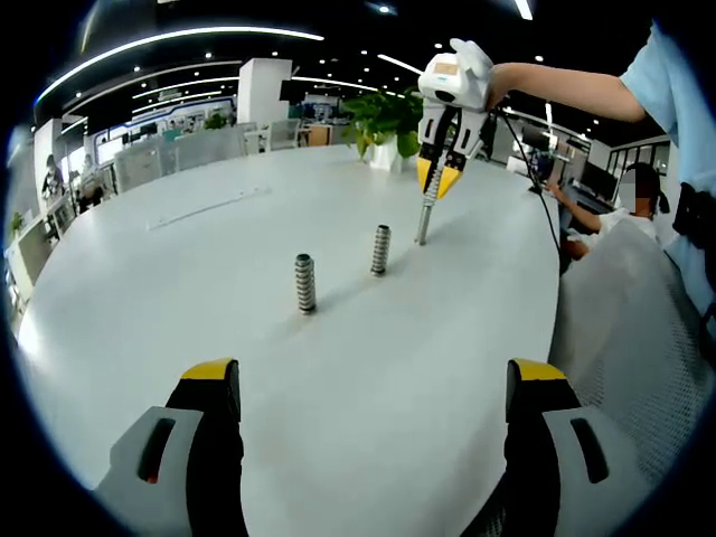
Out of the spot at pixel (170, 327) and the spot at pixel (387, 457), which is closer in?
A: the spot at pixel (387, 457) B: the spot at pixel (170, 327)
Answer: A
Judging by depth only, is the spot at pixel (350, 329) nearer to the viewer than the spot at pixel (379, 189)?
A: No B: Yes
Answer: B
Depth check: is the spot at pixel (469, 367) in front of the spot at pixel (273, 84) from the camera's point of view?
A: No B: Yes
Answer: B
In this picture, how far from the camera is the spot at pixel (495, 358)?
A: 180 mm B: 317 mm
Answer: A
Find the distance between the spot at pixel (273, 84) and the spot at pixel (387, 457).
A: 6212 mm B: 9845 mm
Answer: A
